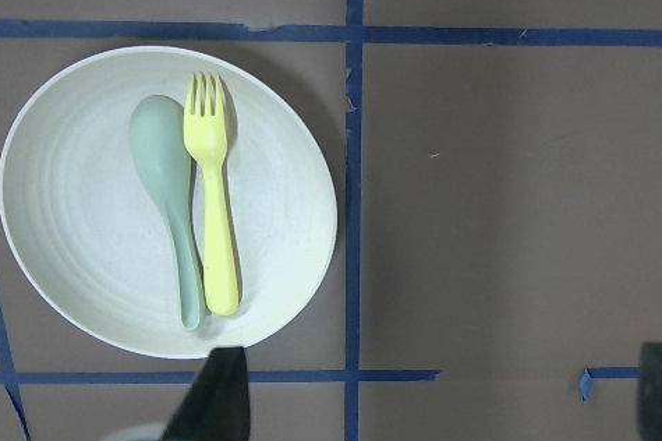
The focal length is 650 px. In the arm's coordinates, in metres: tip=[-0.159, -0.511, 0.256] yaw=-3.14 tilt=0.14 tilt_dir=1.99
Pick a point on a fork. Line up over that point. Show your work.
Fork: pixel (205, 105)
Spot straight below the gripper: (396, 125)
Offset right in the image ≈ -0.112 m
Offset up in the image ≈ 0.018 m
Image right, in the arm's axes = (cos(yaw), sin(yaw)) = (cos(-3.14), sin(-3.14)) = (-1.000, -0.002)
Image up, in the arm's axes = (-sin(yaw), cos(yaw)) = (0.002, -1.000)
Move = offset right × image right + offset up × image up = -0.112 × (-1.000, -0.002) + 0.018 × (0.002, -1.000) = (0.112, -0.018) m
New position = tip + move = (-0.159, -0.511) + (0.112, -0.018) = (-0.047, -0.529) m
Length of the move = √(0.112² + (-0.018)²) = 0.113 m
Lined up to begin with (within 0.02 m)? 0.113 ≥ 0.02, so no
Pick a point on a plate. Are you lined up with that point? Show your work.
Plate: pixel (84, 228)
Spot straight below the gripper: (396, 125)
Offset right in the image ≈ -0.200 m
Offset up in the image ≈ -0.060 m
Image right, in the arm's axes = (cos(yaw), sin(yaw)) = (cos(-3.14), sin(-3.14)) = (-1.000, -0.002)
Image up, in the arm's axes = (-sin(yaw), cos(yaw)) = (0.002, -1.000)
Move = offset right × image right + offset up × image up = -0.200 × (-1.000, -0.002) + (-0.060) × (0.002, -1.000) = (0.200, 0.060) m
New position = tip + move = (-0.159, -0.511) + (0.200, 0.060) = (0.041, -0.451) m
Length of the move = √(0.200² + 0.060²) = 0.209 m
Lined up (within 0.02 m)? 0.209 ≥ 0.02, so no
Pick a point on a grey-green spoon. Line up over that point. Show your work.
Grey-green spoon: pixel (165, 165)
Spot straight below the gripper: (396, 125)
Offset right in the image ≈ -0.140 m
Offset up in the image ≈ -0.018 m
Image right, in the arm's axes = (cos(yaw), sin(yaw)) = (cos(-3.14), sin(-3.14)) = (-1.000, -0.002)
Image up, in the arm's axes = (-sin(yaw), cos(yaw)) = (0.002, -1.000)
Move = offset right × image right + offset up × image up = -0.140 × (-1.000, -0.002) + (-0.018) × (0.002, -1.000) = (0.140, 0.018) m
New position = tip + move = (-0.159, -0.511) + (0.140, 0.018) = (-0.019, -0.493) m
Length of the move = √(0.140² + 0.018²) = 0.141 m
Lined up to begin with (within 0.02 m)? 0.141 ≥ 0.02, so no
